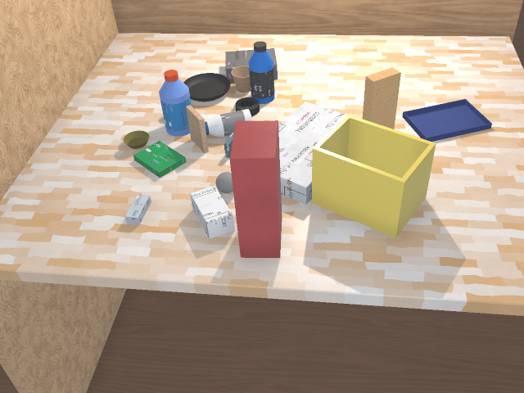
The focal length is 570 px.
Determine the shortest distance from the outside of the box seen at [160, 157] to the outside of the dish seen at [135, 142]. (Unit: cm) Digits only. 1.8
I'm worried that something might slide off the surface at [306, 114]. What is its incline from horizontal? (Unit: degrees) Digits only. 0
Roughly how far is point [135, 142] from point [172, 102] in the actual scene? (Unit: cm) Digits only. 13.1
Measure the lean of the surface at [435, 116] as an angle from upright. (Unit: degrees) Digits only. 90
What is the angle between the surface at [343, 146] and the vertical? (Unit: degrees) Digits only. 0
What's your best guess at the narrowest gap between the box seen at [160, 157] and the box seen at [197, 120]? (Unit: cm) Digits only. 4.7
